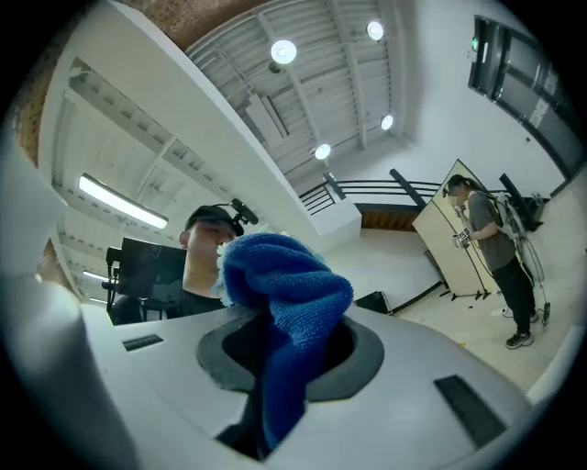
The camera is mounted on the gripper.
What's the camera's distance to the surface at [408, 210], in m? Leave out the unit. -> 2.800
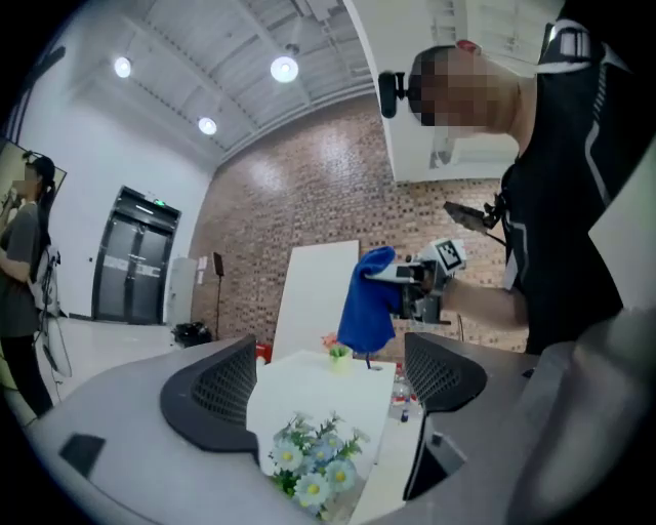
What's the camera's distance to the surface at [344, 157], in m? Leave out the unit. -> 2.202
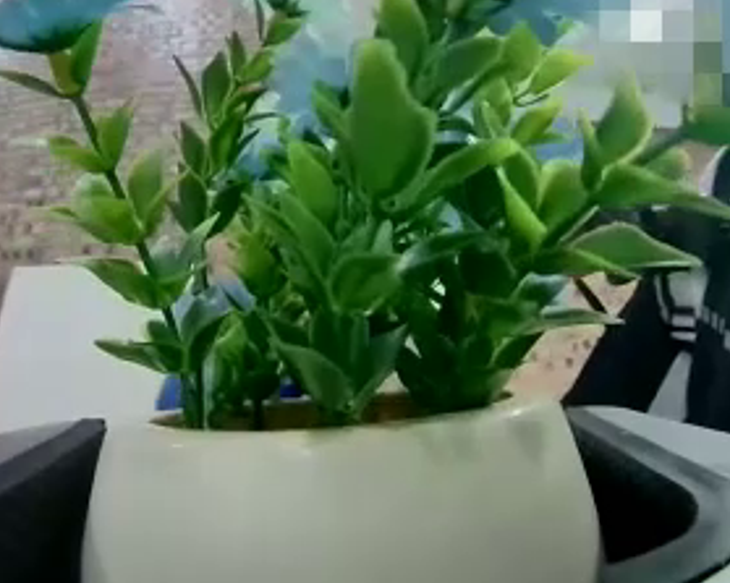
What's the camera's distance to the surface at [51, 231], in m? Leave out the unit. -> 1.477
